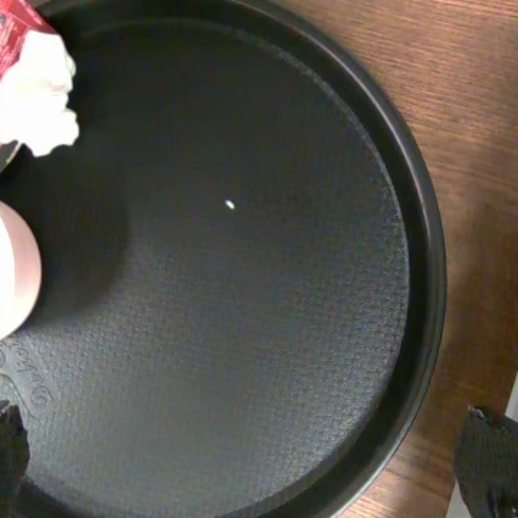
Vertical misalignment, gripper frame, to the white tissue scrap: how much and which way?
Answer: up by 1.2 in
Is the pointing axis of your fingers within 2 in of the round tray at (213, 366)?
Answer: no
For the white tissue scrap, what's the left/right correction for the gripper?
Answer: left by 5.1 in
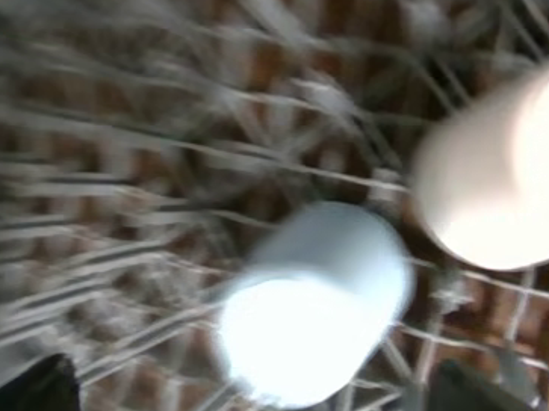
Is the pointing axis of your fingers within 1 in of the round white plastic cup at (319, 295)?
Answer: no
